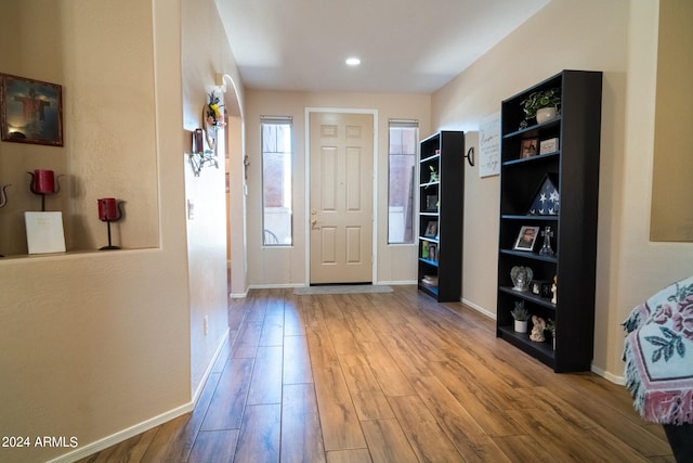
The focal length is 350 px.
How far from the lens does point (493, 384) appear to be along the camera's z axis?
6.96 feet

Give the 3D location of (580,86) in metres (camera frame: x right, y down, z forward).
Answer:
(1.47, -0.91, 2.18)

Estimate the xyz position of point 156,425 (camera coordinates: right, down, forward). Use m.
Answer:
(-0.93, 0.95, 1.71)

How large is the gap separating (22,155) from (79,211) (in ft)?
1.03

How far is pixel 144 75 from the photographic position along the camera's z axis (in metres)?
1.73

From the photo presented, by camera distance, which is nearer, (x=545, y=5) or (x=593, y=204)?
(x=593, y=204)

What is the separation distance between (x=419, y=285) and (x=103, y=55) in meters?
3.97

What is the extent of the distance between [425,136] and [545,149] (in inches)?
97.6

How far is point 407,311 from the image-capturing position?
3656 millimetres

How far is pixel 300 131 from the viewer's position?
464 cm

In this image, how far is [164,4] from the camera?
1696mm

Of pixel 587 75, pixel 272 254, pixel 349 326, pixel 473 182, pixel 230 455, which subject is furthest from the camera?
pixel 272 254

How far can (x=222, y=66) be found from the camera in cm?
289

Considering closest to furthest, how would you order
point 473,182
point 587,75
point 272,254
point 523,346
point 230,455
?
1. point 230,455
2. point 587,75
3. point 523,346
4. point 473,182
5. point 272,254

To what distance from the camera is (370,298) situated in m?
4.18

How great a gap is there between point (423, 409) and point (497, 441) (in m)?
0.38

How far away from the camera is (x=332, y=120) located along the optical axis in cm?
471

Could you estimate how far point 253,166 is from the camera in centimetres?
456

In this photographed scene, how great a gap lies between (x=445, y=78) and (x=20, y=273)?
427cm

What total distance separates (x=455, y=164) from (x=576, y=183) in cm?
177

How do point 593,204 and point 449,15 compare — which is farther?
point 449,15

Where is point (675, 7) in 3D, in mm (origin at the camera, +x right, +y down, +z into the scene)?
(1767, -1205, 1874)

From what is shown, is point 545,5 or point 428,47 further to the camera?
point 428,47
